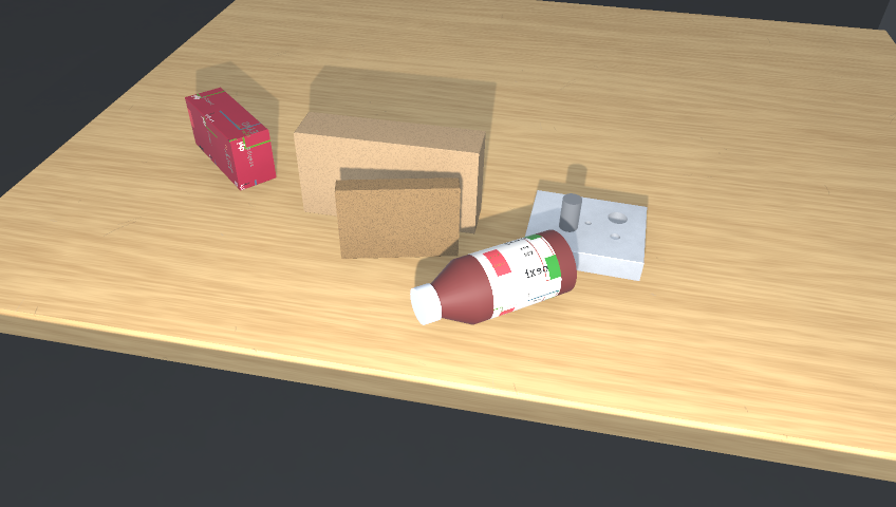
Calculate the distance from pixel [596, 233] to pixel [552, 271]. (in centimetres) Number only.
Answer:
9.5
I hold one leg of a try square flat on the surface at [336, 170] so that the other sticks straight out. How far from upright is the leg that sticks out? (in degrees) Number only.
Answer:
90
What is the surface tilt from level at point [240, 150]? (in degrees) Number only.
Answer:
90
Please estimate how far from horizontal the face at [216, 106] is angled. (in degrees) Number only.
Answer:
0
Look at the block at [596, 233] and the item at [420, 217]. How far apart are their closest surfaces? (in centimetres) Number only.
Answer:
5.7
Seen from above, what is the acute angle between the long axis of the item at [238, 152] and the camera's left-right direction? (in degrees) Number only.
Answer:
52
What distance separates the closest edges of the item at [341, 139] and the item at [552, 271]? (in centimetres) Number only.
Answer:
6.5
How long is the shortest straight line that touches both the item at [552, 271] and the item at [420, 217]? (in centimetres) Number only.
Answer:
4.2
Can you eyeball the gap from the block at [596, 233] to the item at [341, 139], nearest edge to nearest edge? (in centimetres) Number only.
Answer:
4.8
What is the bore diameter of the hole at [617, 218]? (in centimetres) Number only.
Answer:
1.8
